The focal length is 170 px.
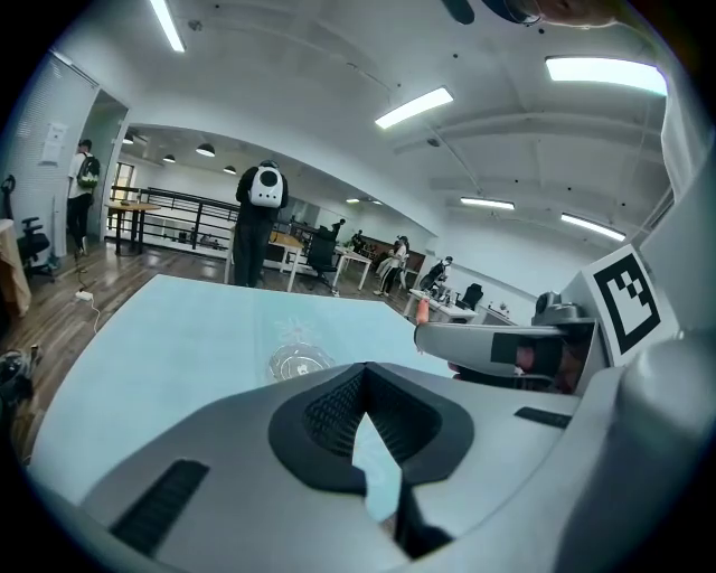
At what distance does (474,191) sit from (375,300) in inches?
135.54

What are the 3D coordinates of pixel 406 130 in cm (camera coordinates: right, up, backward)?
(86.4, 283.1, -242.5)

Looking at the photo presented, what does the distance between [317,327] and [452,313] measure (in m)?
1.46

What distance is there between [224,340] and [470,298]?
488.8 cm

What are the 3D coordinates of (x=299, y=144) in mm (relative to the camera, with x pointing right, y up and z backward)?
(-1033, 2373, -2321)

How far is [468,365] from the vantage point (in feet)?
0.33

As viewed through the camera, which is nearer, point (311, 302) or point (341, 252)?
point (311, 302)

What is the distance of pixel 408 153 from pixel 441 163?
74.2 centimetres

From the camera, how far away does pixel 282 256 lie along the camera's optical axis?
9.993 ft

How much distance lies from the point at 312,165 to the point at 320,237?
52.63 inches

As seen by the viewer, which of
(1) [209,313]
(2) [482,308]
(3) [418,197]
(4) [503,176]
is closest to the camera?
(1) [209,313]

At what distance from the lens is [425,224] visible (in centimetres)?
444.6

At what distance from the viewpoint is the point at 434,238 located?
5.14m

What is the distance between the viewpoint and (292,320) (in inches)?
21.99

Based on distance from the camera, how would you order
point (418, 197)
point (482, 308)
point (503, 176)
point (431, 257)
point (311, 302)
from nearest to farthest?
point (311, 302)
point (503, 176)
point (482, 308)
point (418, 197)
point (431, 257)

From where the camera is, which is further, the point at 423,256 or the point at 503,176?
the point at 423,256

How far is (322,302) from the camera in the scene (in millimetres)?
773

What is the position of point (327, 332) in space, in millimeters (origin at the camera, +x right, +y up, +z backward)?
(-113, -171, -566)

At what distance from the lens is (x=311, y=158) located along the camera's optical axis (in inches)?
99.27

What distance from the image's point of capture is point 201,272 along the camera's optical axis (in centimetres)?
182.1

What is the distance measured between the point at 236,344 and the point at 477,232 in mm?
5430

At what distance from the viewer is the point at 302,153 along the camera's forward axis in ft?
7.93

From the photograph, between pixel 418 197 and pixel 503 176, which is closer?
pixel 503 176
